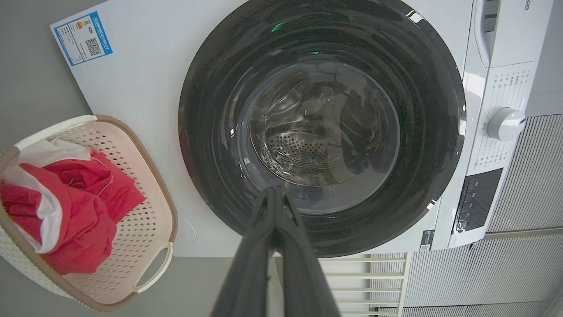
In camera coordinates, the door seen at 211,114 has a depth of 0.352 m.
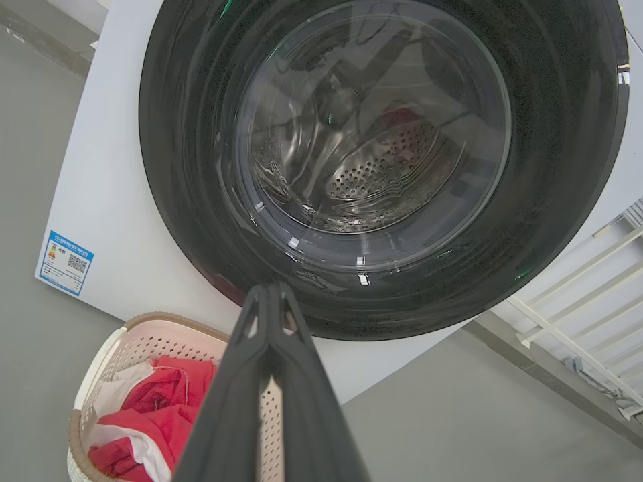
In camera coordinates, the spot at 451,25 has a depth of 0.305 m.
